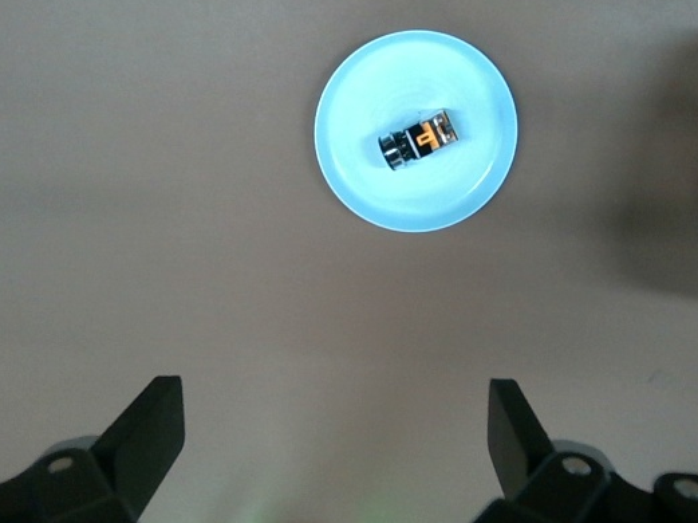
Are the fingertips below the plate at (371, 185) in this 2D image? Yes.
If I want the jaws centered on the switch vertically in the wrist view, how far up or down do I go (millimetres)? Up: 97mm.
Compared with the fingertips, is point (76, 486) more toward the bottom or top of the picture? Bottom.
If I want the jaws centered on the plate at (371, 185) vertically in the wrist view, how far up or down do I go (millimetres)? Up: 56mm.
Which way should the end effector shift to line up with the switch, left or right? Right.
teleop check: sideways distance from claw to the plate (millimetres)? Right: 13mm.
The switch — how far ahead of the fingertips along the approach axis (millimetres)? 305mm.
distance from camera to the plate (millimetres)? 509mm.
